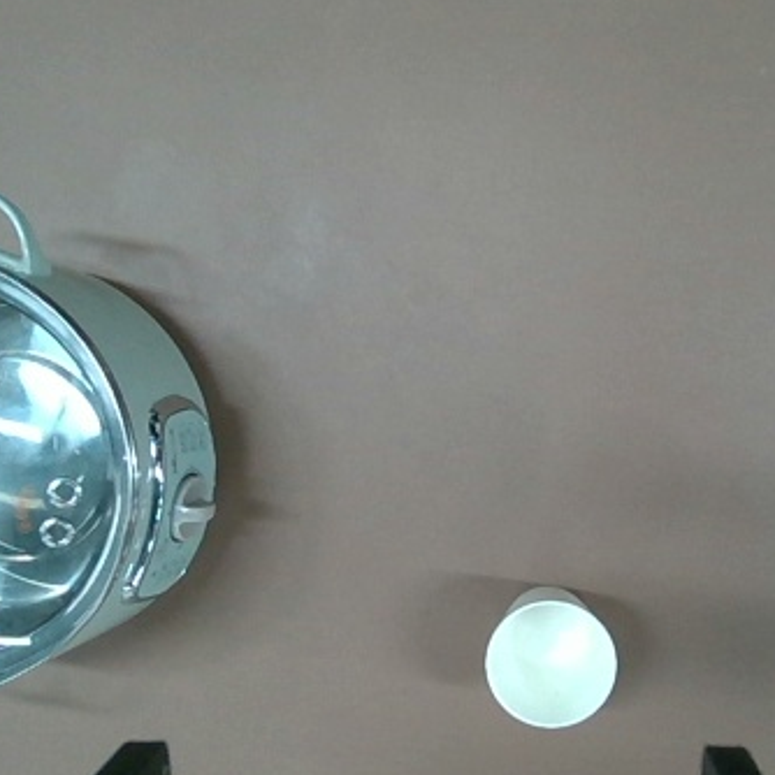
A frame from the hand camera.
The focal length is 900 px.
Tell me the width of the cup in the real world. Tell me briefly. Answer: About 76 mm.
